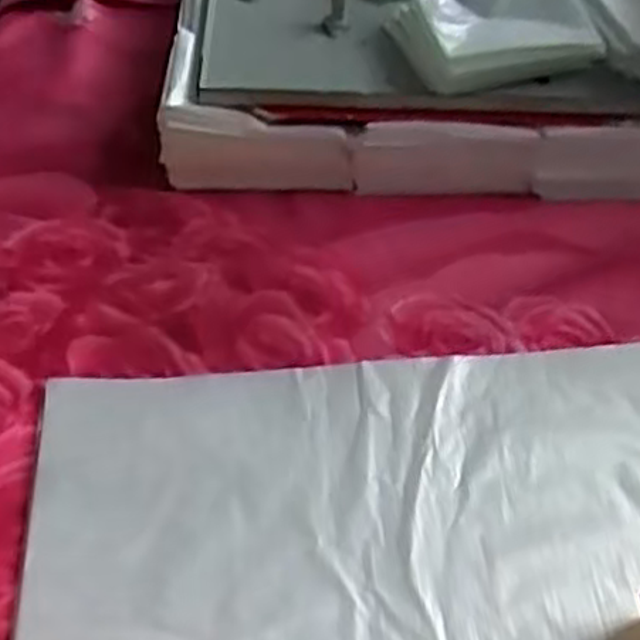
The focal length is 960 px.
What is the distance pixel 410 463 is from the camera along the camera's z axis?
367mm

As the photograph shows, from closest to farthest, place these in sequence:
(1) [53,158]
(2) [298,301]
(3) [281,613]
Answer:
(3) [281,613] < (2) [298,301] < (1) [53,158]

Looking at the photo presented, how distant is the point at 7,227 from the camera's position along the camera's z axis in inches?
17.86

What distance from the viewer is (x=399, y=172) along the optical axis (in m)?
0.46

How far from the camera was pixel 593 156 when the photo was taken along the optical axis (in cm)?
45.1

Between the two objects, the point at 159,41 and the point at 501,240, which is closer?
the point at 501,240

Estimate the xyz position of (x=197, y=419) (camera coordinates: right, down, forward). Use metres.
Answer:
(-0.047, 0.038, 0.373)

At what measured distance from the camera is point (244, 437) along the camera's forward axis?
0.37 metres

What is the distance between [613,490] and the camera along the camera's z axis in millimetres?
365

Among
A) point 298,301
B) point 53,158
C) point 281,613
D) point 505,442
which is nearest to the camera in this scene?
point 281,613

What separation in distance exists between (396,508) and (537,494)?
0.05 m

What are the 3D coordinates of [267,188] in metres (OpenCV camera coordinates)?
(-0.025, -0.064, 0.466)

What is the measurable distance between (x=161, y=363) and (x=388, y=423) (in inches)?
3.85

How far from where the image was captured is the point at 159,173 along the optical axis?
1.521ft

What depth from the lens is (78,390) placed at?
38.6 cm

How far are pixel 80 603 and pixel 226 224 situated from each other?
0.615ft

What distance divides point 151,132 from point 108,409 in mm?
159

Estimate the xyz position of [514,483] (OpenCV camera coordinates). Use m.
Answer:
(0.074, 0.063, 0.363)

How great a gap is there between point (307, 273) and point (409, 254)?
0.162 ft

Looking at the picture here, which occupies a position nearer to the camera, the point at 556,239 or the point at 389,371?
the point at 389,371

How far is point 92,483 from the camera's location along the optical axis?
0.36 meters

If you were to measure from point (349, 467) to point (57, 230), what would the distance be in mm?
185
